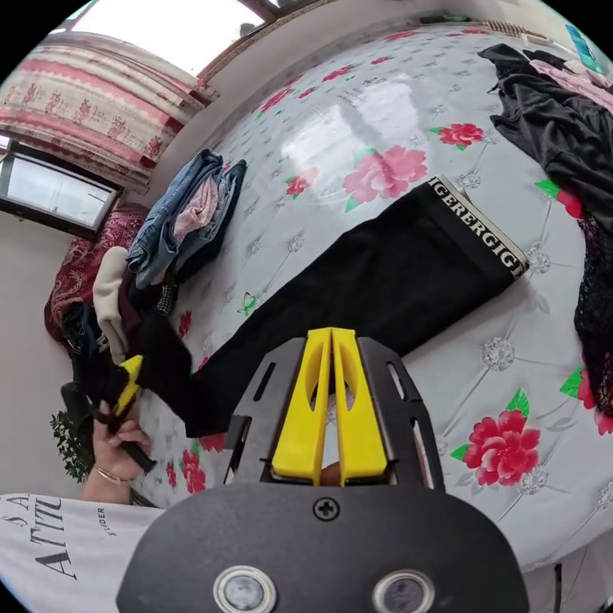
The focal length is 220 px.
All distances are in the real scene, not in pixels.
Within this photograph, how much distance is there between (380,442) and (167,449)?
0.707 metres

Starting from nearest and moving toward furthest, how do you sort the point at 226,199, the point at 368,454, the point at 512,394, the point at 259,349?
1. the point at 368,454
2. the point at 512,394
3. the point at 259,349
4. the point at 226,199

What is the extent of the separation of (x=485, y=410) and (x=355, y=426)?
0.593 ft

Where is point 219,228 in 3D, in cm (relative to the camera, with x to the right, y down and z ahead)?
(-22.2, -20.3, 53.8)

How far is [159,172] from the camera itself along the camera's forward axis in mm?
1222

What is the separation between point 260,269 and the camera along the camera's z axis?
41.1 cm

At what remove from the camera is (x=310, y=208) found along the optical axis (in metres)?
0.381

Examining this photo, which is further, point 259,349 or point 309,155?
point 309,155

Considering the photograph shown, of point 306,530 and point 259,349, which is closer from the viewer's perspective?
point 306,530

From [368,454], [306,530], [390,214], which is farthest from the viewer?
[390,214]

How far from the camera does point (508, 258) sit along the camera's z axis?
0.505 feet

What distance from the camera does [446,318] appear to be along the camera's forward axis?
0.641ft

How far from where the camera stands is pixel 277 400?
76 mm

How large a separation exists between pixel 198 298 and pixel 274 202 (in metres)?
0.304

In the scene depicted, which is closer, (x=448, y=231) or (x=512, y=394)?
(x=512, y=394)

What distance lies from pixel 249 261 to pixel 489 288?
0.399 m

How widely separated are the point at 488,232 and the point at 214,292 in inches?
20.03

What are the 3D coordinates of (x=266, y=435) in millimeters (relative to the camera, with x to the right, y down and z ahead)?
(-13, 41, 64)

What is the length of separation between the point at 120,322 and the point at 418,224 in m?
0.788

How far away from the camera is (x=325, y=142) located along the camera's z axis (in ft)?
1.428

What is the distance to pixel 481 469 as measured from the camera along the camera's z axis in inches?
5.15

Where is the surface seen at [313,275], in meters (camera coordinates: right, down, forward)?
(0.010, -0.044, 0.316)

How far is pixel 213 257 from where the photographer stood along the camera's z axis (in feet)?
1.820
